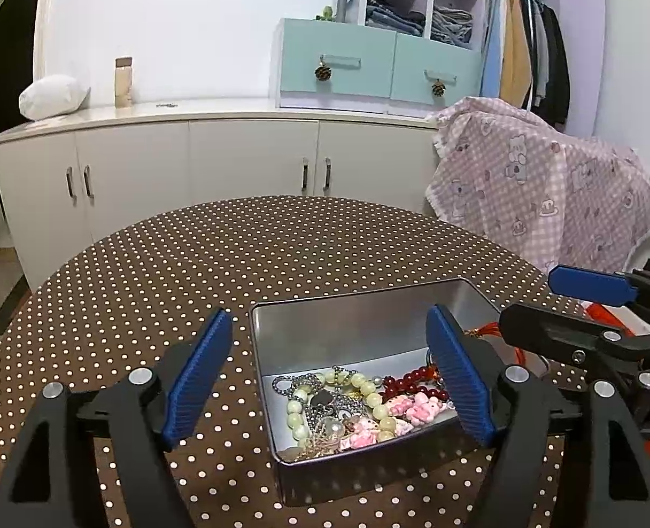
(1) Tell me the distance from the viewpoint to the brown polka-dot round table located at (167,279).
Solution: Around 28.1cm.
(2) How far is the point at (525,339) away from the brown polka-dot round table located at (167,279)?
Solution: Around 28.2cm.
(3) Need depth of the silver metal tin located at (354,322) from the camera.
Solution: Around 19.7cm.
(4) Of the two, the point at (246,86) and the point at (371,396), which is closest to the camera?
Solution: The point at (371,396).
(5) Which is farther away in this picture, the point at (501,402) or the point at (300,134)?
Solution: The point at (300,134).
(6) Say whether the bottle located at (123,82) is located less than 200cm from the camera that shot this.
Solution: Yes.
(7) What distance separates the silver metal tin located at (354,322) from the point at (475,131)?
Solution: Around 93.8cm.
